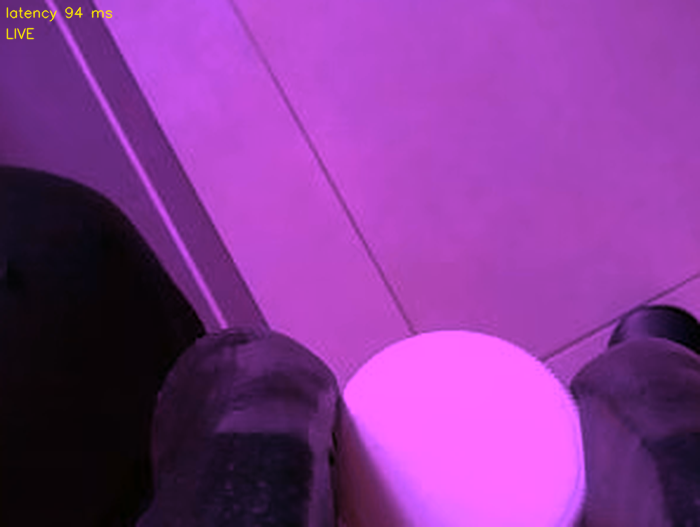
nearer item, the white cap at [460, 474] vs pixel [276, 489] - pixel [276, 489]
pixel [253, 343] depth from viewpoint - 9.3 centimetres
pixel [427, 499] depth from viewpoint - 8.9 centimetres
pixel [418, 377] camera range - 9.5 centimetres
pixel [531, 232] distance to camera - 62.2 centimetres
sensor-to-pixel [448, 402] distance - 9.3 centimetres
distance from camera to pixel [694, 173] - 59.4 centimetres
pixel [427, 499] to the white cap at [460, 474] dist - 0.4 centimetres
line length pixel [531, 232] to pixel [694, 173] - 10.7 centimetres
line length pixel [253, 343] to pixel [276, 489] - 2.8 centimetres
